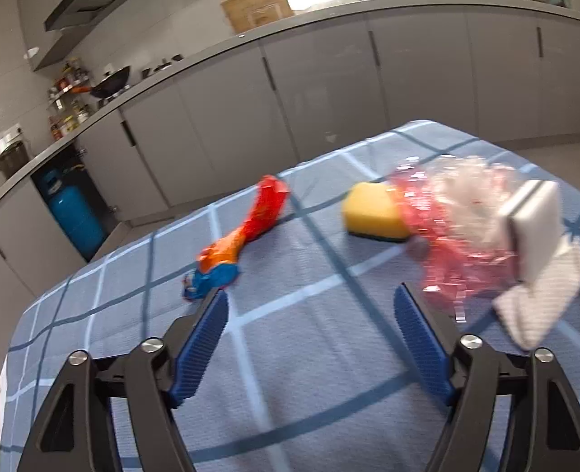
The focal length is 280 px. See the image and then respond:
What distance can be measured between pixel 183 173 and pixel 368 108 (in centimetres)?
96.9

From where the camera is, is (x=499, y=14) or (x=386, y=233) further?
(x=499, y=14)

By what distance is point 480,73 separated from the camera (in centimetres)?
81.9

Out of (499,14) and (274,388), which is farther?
(499,14)

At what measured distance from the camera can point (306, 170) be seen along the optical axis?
1.286 feet

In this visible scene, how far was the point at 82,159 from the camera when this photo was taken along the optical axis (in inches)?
54.20

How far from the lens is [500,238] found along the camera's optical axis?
0.472 ft

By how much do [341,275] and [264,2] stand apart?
1.53 metres

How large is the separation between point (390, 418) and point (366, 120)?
1.14m

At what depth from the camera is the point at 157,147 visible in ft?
4.21

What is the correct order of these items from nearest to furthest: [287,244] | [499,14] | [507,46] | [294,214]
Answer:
[287,244] → [294,214] → [499,14] → [507,46]

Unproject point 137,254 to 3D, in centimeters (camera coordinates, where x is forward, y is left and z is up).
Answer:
(37.6, 23.1, -3.1)

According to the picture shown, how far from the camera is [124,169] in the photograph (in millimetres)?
1389

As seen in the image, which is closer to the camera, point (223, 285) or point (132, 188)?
point (223, 285)

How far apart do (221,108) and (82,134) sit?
0.96 meters

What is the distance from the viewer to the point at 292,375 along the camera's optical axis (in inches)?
7.08

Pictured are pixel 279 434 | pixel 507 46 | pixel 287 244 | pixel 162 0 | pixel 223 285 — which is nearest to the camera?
pixel 279 434

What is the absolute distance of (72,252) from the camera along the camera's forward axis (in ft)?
4.07

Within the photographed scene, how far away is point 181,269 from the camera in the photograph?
0.31 m

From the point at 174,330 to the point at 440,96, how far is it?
1237 millimetres

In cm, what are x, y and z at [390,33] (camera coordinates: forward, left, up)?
(80.6, -37.4, 76.7)

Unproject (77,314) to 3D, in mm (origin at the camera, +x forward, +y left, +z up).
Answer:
(312, 315, -121)

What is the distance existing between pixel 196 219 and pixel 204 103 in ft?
3.10
